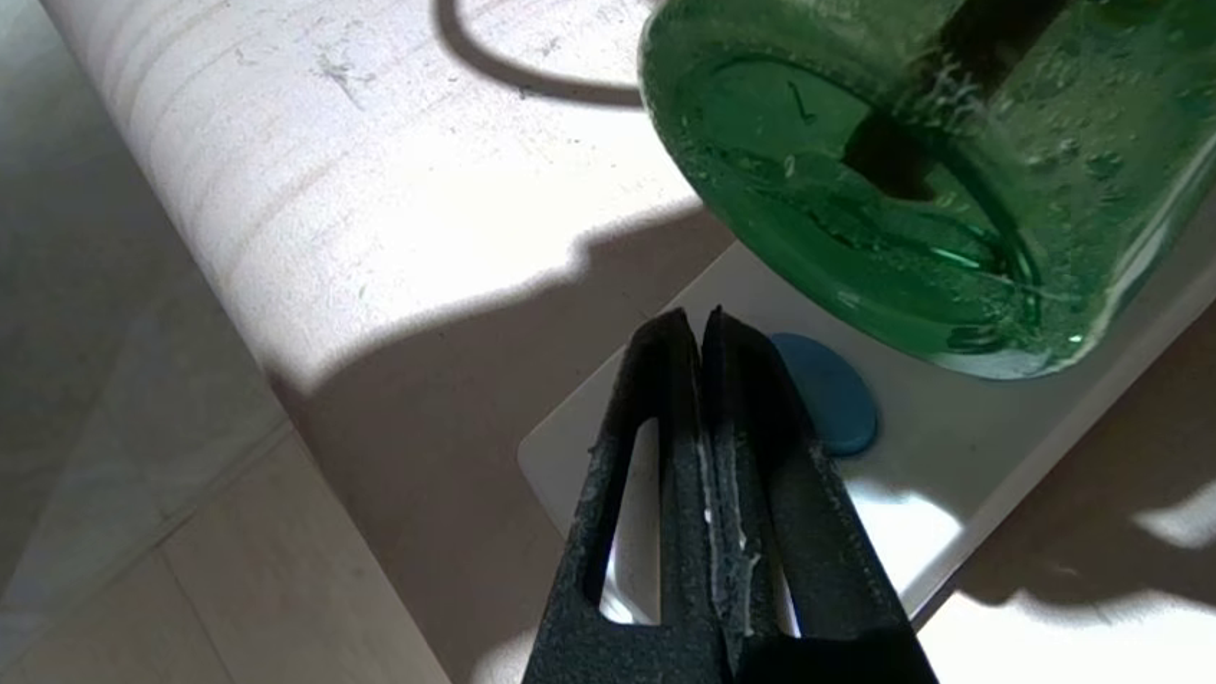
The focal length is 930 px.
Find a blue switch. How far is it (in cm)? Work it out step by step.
Pixel: (837, 395)
Edge pixels: (806, 337), (863, 453)
Span in pixels = sqrt((863 - 806)^2 + (453 - 337)^2) = 129 px
Physical span: about 1.8 cm
Depth = focal length * physical span / span in pixels = 930 * 1.8 / 129 = 13.0 cm
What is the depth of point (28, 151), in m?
1.090
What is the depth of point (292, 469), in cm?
90.7
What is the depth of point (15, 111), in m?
1.112
